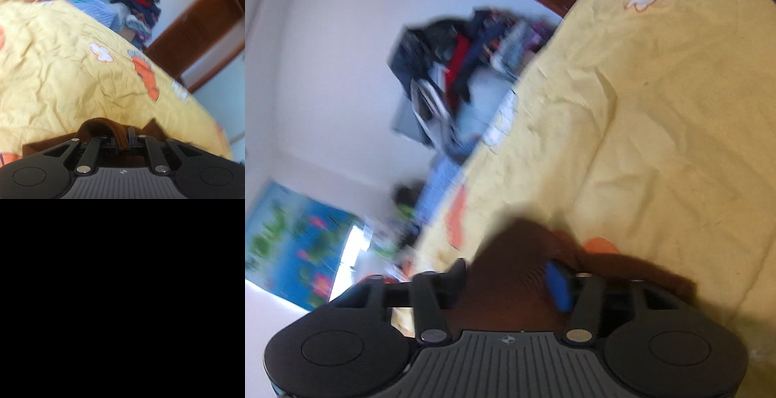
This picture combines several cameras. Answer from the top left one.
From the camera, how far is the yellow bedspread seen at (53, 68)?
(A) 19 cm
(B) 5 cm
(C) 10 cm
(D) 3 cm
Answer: A
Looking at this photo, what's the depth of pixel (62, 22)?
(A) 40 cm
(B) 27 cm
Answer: B
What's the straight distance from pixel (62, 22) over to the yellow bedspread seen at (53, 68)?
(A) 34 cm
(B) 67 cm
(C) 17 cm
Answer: C
